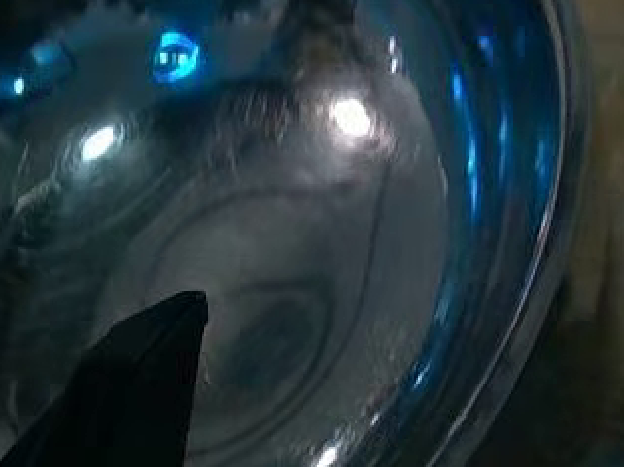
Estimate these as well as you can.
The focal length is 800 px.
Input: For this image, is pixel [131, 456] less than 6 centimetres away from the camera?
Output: No.
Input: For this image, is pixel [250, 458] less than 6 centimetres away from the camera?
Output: No.
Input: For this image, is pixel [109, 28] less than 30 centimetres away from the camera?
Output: Yes.
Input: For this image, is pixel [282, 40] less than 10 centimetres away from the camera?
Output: No.
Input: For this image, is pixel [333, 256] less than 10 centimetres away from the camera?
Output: No.
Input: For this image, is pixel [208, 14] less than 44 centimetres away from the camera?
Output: Yes.
